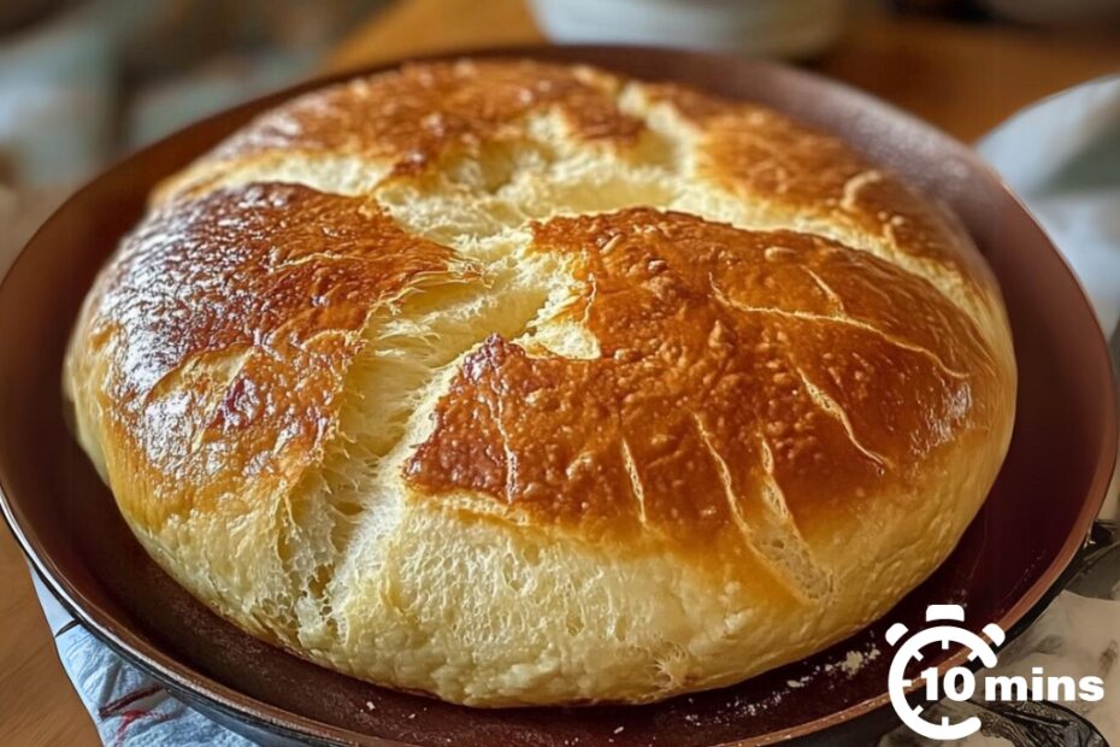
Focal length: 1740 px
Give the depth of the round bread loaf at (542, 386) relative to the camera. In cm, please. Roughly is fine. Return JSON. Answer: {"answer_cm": 43}
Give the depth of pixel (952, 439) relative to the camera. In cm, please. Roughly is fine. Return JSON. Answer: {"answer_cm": 45}
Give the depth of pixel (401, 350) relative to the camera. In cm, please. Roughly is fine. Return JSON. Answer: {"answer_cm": 44}
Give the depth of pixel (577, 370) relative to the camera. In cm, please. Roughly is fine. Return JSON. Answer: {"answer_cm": 43}
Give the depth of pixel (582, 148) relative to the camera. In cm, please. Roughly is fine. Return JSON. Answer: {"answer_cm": 52}
